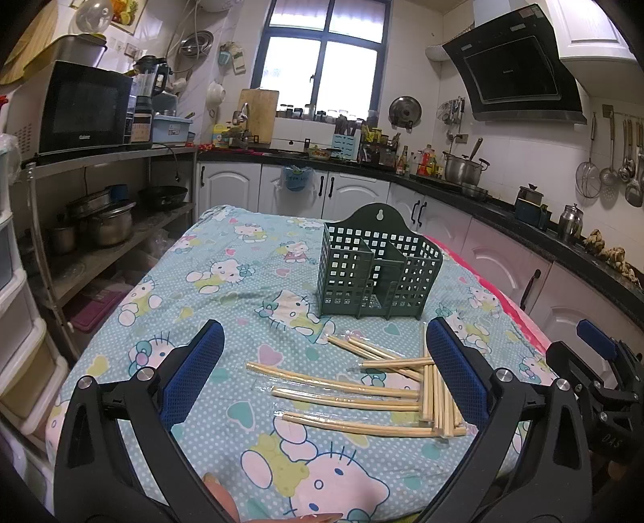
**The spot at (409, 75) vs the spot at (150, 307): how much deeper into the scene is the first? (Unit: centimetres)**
137.2

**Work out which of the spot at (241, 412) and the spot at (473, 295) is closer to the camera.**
spot at (241, 412)

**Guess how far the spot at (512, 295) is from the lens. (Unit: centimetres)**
55.0

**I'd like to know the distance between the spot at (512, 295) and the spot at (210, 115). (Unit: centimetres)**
210.7

